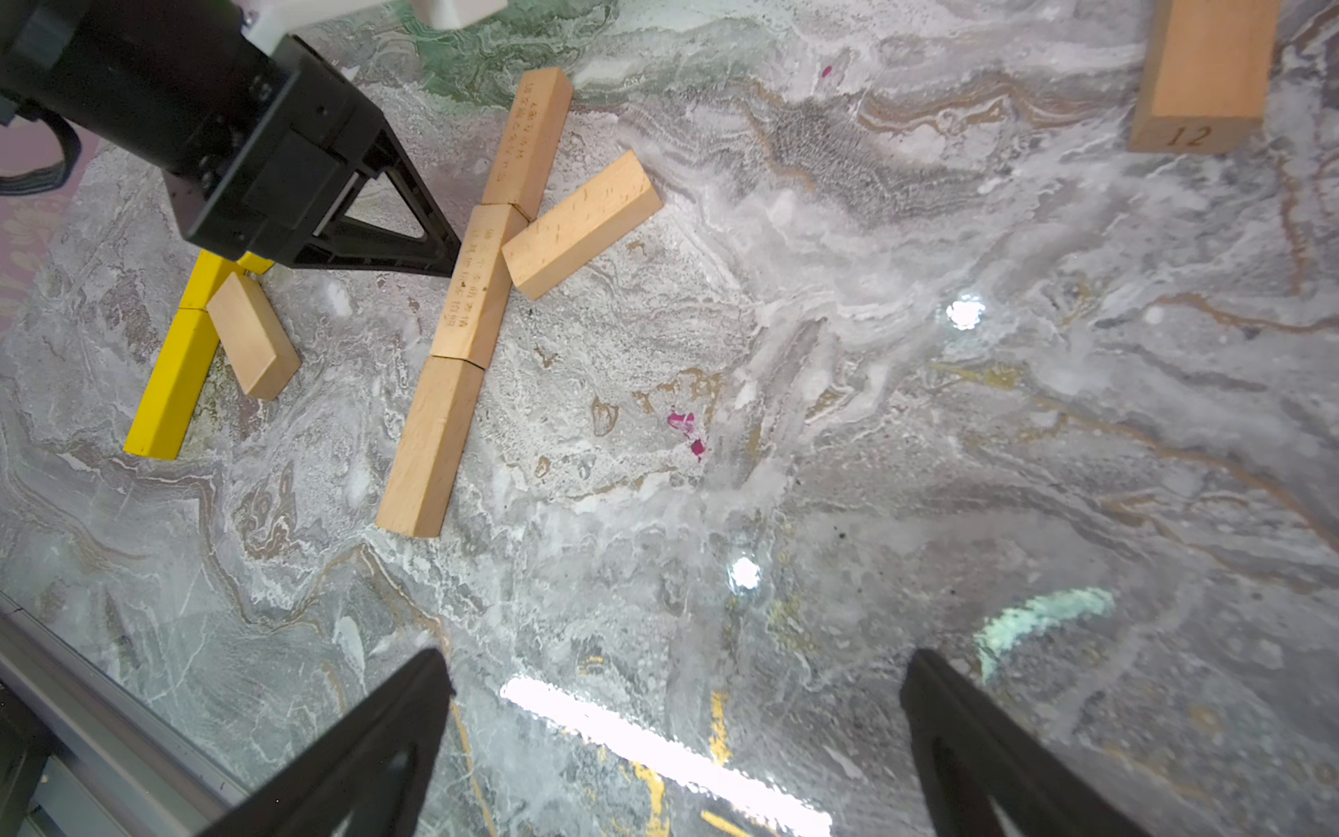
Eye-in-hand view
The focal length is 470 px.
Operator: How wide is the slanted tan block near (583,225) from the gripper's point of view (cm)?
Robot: About 2.8 cm across.
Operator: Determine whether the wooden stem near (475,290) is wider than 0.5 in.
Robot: yes
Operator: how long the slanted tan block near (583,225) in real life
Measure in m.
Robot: I'd guess 0.075 m.
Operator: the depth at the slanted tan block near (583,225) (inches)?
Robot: That's 8.3 in.
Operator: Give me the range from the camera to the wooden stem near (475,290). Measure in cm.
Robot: Approximately 22.3 cm.
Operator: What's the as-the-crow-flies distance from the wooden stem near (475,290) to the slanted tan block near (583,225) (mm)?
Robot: Estimated: 60 mm.
